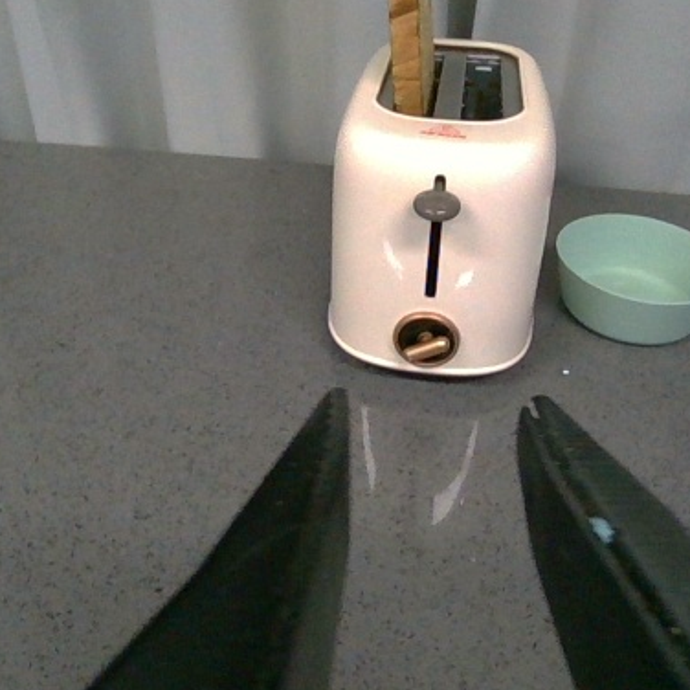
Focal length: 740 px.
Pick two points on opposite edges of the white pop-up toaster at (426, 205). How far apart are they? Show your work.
Physical span ≈ 11.8 cm
Opposite edges: (335, 198), (547, 215)
Span in the image = √((547 − 335)² + (215 − 198)²) = 213 px
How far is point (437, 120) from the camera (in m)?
0.40
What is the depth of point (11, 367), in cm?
47.2
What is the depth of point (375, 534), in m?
0.37
